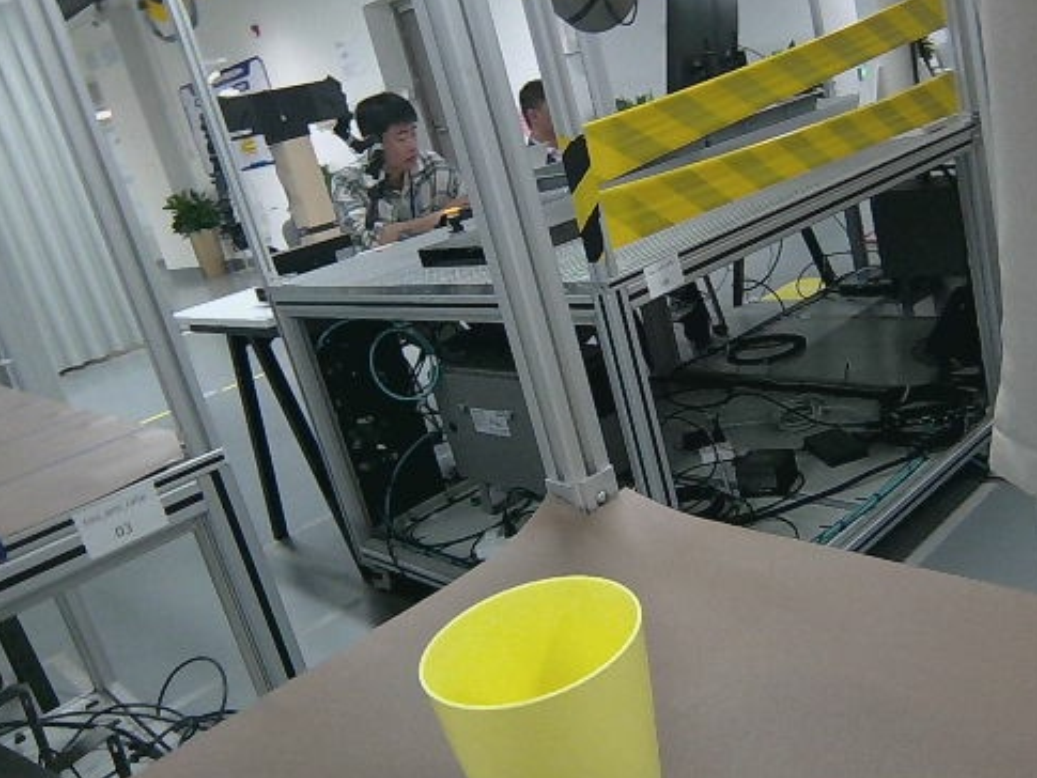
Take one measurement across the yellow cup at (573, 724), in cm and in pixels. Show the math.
Actual span ≈ 7.0 cm
Edges: (449, 740), (653, 714)
Span in the image = √((653 - 449)² + (740 - 714)²) = 206 px
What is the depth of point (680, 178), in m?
1.611
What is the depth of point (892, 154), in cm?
198.9
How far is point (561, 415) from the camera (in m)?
0.610
